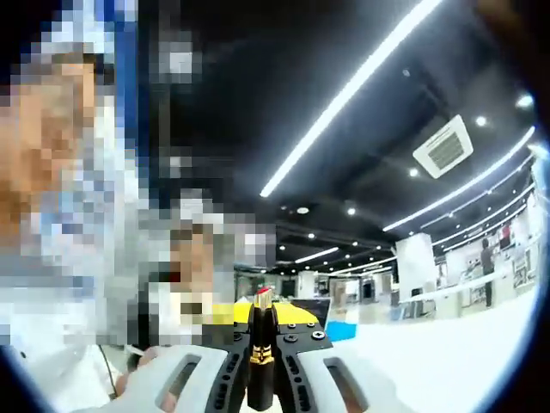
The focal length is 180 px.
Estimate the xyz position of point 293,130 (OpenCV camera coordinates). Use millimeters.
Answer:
(353, -1111, 2138)

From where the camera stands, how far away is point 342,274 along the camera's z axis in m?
4.79

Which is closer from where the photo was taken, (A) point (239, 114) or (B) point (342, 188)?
(A) point (239, 114)

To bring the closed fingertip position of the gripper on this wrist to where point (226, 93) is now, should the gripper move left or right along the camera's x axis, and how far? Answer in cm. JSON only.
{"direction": "left", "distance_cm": 46.8}

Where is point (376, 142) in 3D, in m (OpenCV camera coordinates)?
(1.578, -1.055, 2.078)

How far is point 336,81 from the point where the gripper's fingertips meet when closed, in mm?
2145

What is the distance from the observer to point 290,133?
2.19 m

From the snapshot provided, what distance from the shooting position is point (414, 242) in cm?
441.1

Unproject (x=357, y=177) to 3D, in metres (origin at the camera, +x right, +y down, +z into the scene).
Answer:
(1.557, -0.657, 2.747)

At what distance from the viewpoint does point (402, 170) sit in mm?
2430

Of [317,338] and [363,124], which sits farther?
[363,124]

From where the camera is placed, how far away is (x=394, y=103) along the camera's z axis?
1483 millimetres

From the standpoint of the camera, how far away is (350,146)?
2.24m

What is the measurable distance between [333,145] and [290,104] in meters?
0.87

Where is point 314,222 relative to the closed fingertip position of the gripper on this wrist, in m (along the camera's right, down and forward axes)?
(1.091, 0.083, 3.942)

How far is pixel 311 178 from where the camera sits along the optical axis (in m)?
2.90

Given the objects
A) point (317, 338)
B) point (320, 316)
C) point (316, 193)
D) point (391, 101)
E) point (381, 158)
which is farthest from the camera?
point (316, 193)

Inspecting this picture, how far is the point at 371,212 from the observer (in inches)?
140.80

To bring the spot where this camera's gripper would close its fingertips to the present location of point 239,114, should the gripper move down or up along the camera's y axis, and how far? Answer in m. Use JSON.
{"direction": "up", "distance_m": 1.309}

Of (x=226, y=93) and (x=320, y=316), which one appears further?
(x=226, y=93)

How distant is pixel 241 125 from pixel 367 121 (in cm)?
164.9

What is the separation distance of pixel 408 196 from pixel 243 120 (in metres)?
3.50

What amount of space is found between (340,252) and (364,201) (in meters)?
2.46

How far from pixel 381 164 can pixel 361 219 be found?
1738 mm

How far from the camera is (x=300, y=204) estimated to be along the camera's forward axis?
353.9 centimetres

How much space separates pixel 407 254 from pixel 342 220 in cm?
314.5

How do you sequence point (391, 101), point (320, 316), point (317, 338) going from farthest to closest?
point (391, 101) → point (320, 316) → point (317, 338)
